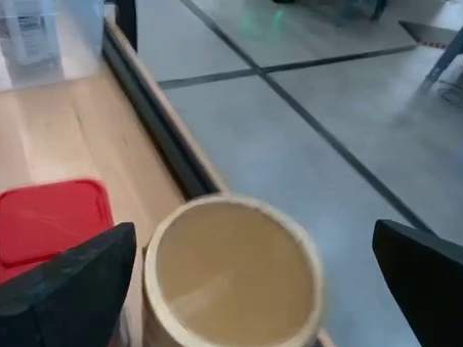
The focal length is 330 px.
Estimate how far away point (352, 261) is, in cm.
128.9
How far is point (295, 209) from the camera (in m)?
1.409
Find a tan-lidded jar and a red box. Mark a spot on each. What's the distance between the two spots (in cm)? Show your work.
Tan-lidded jar: at (235, 287), depth ≈ 10.7 cm
Red box: at (46, 216), depth ≈ 13.5 cm
Offset in the image plane ≈ 7.8 cm
Depth offset = 13.5 - 10.7 = 2.8 cm
Straight-line distance = √(offset in the image plane² + depth offset²) = √(7.8² + 2.8²) = 8.3 cm
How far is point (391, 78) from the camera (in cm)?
242.9
